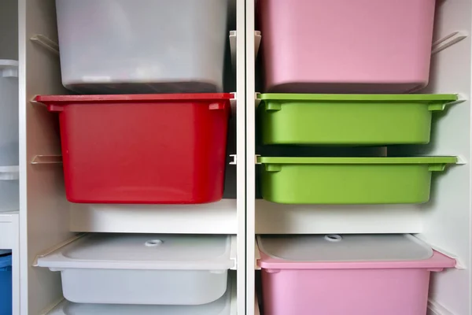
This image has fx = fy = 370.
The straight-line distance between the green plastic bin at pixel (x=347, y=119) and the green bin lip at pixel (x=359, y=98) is 5 cm.
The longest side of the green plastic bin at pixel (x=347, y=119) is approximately 43 cm.
